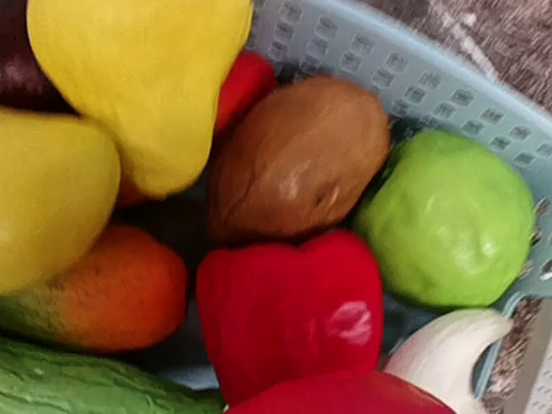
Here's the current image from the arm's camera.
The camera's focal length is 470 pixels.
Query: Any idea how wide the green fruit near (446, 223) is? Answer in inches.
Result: About 2.6 in, judging by the image.
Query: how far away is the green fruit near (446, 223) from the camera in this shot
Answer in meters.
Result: Its depth is about 0.169 m.
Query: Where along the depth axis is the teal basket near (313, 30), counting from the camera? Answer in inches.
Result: The depth is 6.7 in.
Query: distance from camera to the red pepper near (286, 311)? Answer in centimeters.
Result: I'd estimate 15.5 cm.
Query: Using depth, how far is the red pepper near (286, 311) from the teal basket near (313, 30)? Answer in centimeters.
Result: They're about 10.6 cm apart.
